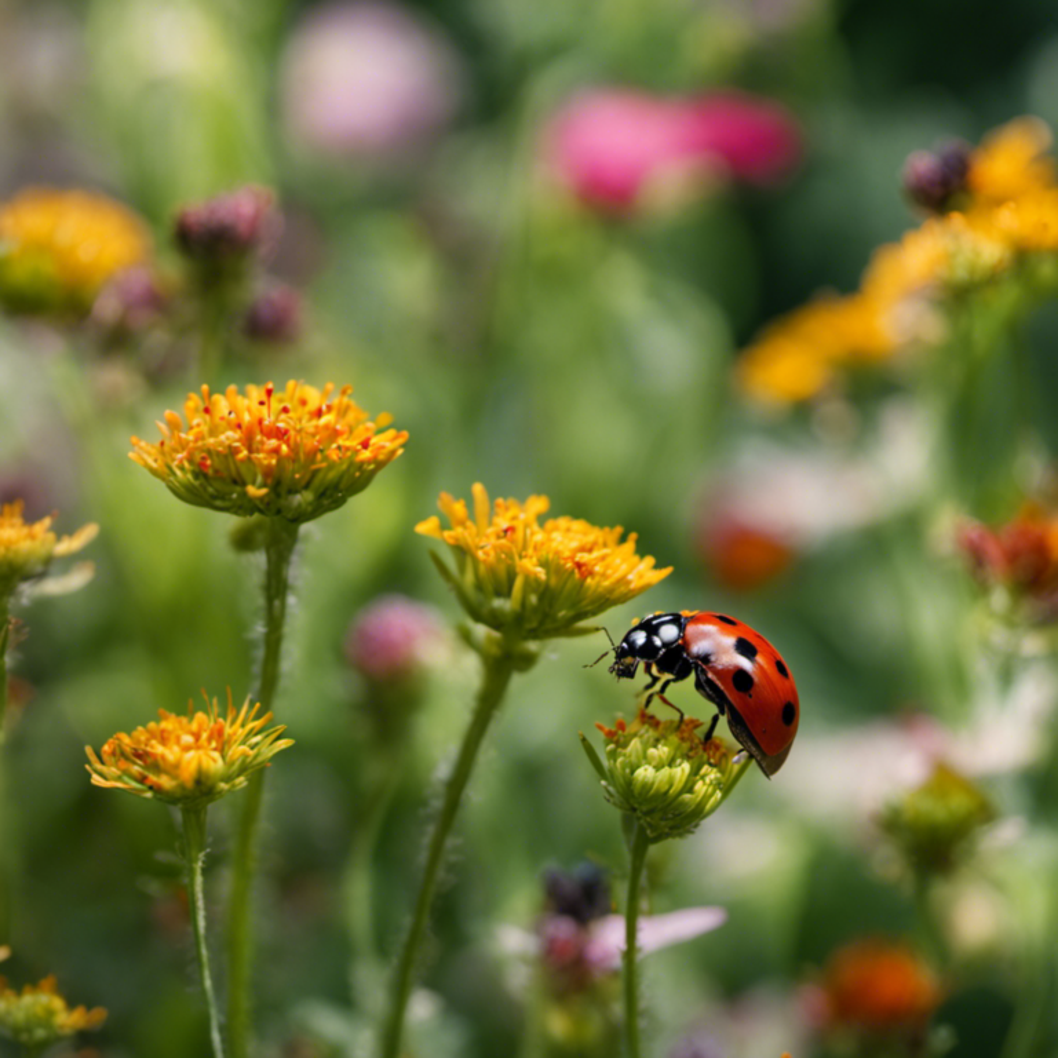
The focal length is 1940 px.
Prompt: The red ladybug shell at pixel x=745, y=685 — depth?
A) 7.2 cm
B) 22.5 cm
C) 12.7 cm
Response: A

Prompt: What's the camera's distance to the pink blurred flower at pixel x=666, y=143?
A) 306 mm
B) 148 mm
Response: B

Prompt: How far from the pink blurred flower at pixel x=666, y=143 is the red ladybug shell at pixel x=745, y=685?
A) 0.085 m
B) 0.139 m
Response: A

